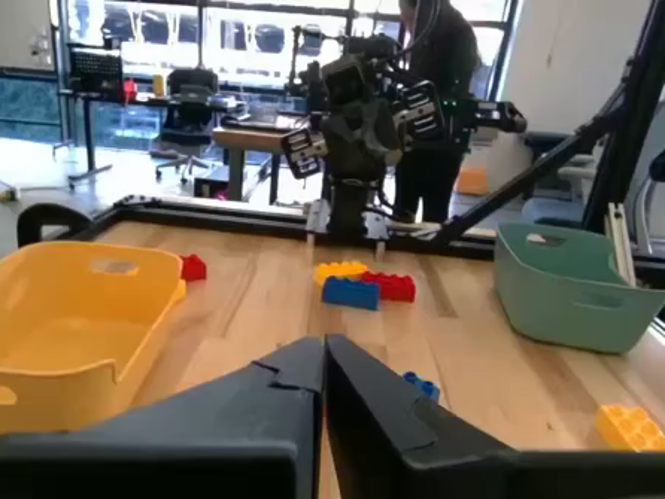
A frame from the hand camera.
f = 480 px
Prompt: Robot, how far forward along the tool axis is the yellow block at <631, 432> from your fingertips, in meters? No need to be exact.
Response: 0.19 m

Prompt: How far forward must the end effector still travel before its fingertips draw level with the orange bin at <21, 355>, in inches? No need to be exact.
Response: 10 in

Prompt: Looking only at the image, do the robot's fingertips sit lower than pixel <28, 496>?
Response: no

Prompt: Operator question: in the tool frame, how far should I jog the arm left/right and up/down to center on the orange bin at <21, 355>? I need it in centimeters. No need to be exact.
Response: left by 22 cm, down by 15 cm

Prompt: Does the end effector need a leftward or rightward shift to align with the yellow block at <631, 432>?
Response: right

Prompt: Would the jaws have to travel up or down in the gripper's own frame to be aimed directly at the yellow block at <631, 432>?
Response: down

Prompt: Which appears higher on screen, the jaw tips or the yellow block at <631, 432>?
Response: the jaw tips

